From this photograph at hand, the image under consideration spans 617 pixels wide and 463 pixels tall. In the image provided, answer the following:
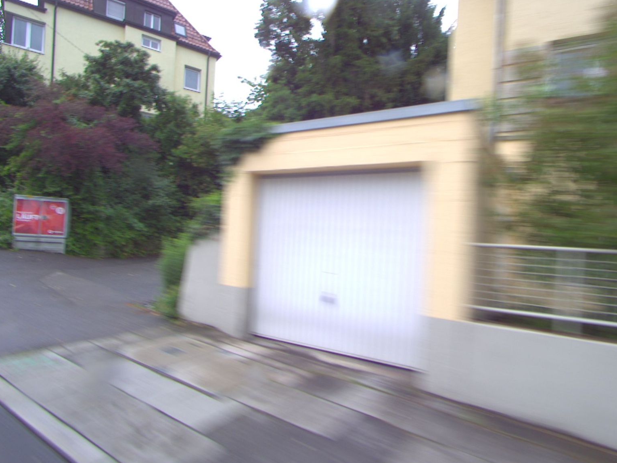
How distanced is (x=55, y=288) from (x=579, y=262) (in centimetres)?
749

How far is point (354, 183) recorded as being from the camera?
4529 mm

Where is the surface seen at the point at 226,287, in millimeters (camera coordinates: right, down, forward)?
(-1057, 707, 5255)

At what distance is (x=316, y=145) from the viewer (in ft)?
14.9

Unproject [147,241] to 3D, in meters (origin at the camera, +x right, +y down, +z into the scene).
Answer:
(-5.24, 0.34, 13.38)

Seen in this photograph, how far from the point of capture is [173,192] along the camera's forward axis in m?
13.8

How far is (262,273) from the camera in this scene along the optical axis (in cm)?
525

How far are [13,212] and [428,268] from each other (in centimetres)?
1116

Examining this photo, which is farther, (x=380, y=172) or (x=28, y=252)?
(x=28, y=252)

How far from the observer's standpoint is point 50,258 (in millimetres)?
10026

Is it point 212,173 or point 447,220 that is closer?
point 447,220

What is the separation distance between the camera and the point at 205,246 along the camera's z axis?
5692mm

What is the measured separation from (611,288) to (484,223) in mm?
1415

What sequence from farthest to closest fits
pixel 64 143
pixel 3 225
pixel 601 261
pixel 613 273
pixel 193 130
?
pixel 193 130 → pixel 3 225 → pixel 64 143 → pixel 601 261 → pixel 613 273

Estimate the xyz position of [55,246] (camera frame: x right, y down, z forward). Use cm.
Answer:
(-645, 39, 1068)

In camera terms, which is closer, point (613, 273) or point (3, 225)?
point (613, 273)

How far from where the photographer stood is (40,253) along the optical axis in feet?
34.1

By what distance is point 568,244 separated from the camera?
3.52 metres

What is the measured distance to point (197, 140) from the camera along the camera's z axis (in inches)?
623

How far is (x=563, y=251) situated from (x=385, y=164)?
1796mm

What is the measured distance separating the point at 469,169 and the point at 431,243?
747 mm

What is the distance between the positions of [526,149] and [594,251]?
102cm

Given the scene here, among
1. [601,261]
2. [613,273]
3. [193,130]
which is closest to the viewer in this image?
[613,273]
